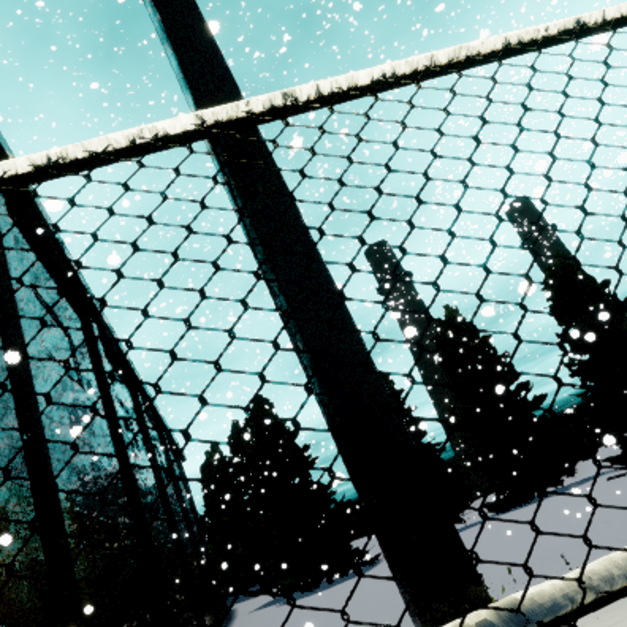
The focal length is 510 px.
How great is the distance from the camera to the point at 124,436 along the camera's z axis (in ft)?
67.1

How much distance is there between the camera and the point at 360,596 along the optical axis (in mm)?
17277

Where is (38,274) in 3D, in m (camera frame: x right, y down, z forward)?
(-9.91, -1.33, 17.63)

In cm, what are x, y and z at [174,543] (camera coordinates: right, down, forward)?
(-801, 1330, 2719)

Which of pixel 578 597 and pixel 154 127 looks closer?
pixel 578 597

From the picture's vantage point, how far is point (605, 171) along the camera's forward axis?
1189 centimetres

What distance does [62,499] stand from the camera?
9.97 meters

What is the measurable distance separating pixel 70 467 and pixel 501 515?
26.0 m

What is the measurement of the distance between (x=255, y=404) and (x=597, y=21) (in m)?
39.1

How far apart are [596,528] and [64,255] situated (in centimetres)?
1907

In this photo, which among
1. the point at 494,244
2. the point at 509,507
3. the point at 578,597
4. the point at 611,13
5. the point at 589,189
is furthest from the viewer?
the point at 509,507

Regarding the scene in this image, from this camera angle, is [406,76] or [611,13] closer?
[406,76]

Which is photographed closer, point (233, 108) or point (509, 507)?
point (233, 108)

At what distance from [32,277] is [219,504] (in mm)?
39793

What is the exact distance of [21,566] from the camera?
809 centimetres

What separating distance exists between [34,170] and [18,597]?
896 cm

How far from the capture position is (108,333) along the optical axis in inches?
965

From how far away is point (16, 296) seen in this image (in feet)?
39.6

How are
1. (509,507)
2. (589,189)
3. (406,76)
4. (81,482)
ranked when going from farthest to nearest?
(509,507), (81,482), (406,76), (589,189)

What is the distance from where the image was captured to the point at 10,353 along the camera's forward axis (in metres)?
4.76

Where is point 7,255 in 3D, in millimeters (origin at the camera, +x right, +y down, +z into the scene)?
(-7873, -1436, 12550)

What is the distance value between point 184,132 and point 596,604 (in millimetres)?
1649

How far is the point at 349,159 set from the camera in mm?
1603
